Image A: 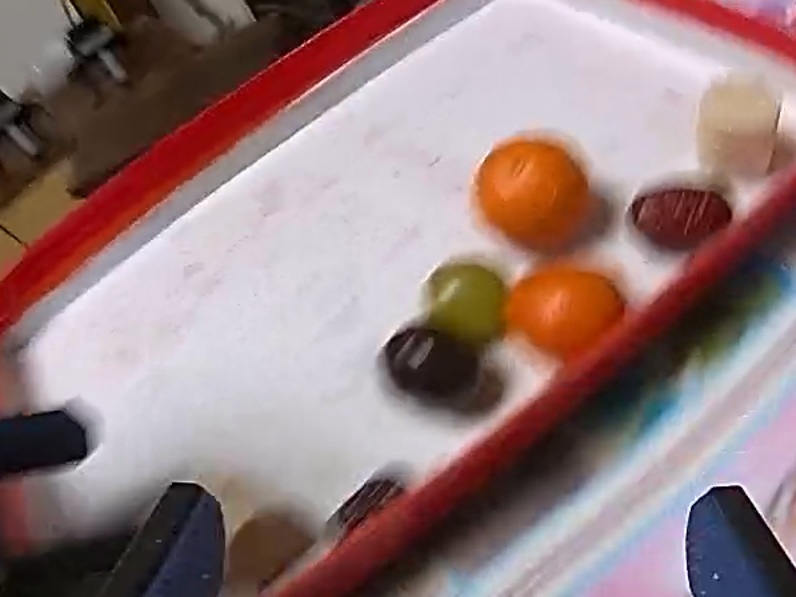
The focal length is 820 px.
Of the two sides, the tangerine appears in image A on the right.
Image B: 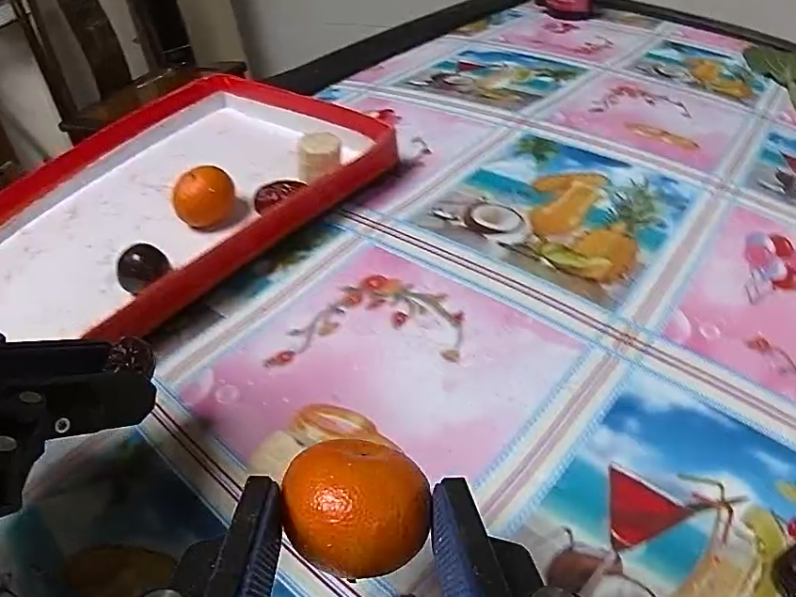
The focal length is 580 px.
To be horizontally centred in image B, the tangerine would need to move right.
